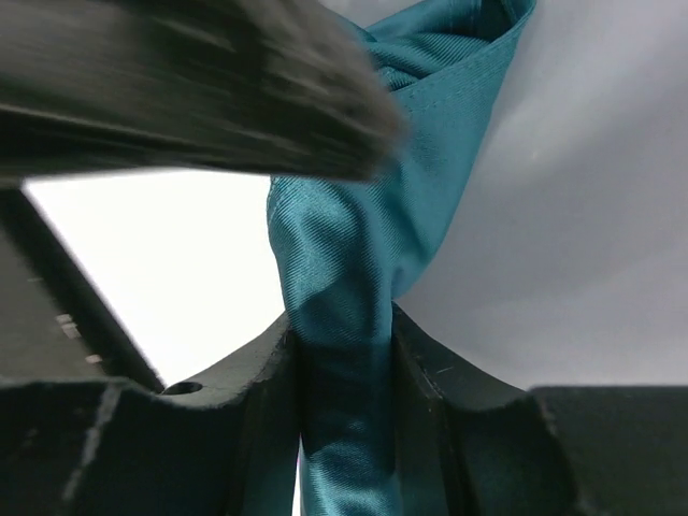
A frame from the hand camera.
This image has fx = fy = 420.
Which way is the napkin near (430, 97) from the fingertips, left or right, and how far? Right by 2.1cm.
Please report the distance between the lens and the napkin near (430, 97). 10.2cm.
